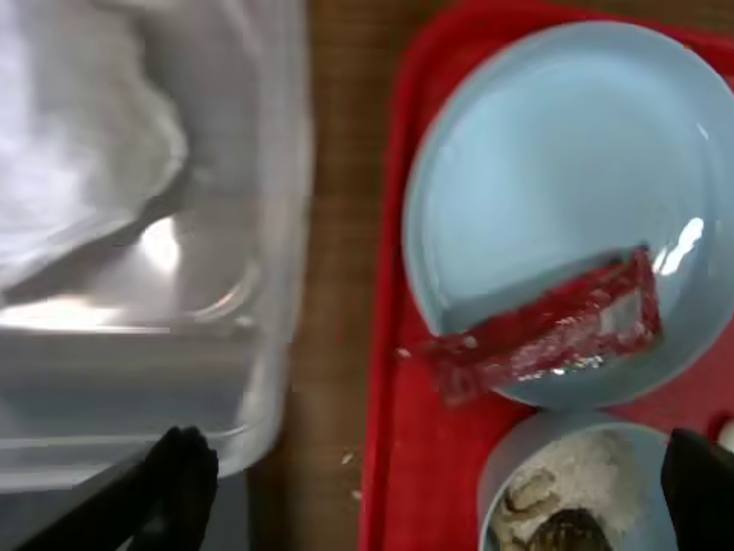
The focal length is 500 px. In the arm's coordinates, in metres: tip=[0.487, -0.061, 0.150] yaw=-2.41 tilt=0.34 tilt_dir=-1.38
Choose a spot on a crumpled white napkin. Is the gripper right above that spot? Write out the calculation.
Crumpled white napkin: pixel (42, 153)
Going straight down, the gripper lands at: (381, 295)
Error right in the picture ~ -0.122 m
Error up in the picture ~ 0.061 m
Picture right, in the arm's axes = (cos(yaw), sin(yaw)) = (cos(-2.41), sin(-2.41)) = (-0.744, -0.668)
Picture up, in the arm's axes = (-sin(yaw), cos(yaw)) = (0.668, -0.744)
Move = error right * picture right + error up * picture up = -0.122 * (-0.744, -0.668) + 0.061 * (0.668, -0.744) = (0.132, 0.036) m
Goal = tip + move = (0.487, -0.061) + (0.132, 0.036) = (0.619, -0.025) m
Distance to move = sqrt(0.132**2 + 0.036**2) = 0.137 m
Lined up (within 0.02 m)? 0.137 >= 0.02, so no
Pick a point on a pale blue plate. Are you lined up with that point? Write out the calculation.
Pale blue plate: pixel (584, 169)
Going straight down, the gripper lands at: (381, 295)
Error right in the picture ~ 0.103 m
Error up in the picture ~ 0.062 m
Picture right, in the arm's axes = (cos(yaw), sin(yaw)) = (cos(-2.41), sin(-2.41)) = (-0.744, -0.668)
Picture up, in the arm's axes = (-sin(yaw), cos(yaw)) = (0.668, -0.744)
Move = error right * picture right + error up * picture up = 0.103 * (-0.744, -0.668) + 0.062 * (0.668, -0.744) = (-0.035, -0.115) m
Goal = tip + move = (0.487, -0.061) + (-0.035, -0.115) = (0.452, -0.176) m
Distance to move = sqrt((-0.035)**2 + (-0.115)**2) = 0.120 m
Lined up (within 0.02 m)? 0.120 >= 0.02, so no
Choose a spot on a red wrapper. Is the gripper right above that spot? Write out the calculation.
Red wrapper: pixel (545, 331)
Going straight down, the gripper lands at: (381, 295)
Error right in the picture ~ 0.075 m
Error up in the picture ~ -0.015 m
Picture right, in the arm's axes = (cos(yaw), sin(yaw)) = (cos(-2.41), sin(-2.41)) = (-0.744, -0.668)
Picture up, in the arm's axes = (-sin(yaw), cos(yaw)) = (0.668, -0.744)
Move = error right * picture right + error up * picture up = 0.075 * (-0.744, -0.668) + (-0.015) * (0.668, -0.744) = (-0.066, -0.039) m
Goal = tip + move = (0.487, -0.061) + (-0.066, -0.039) = (0.421, -0.100) m
Distance to move = sqrt((-0.066)**2 + (-0.039)**2) = 0.077 m
Lined up (within 0.02 m)? 0.077 >= 0.02, so no
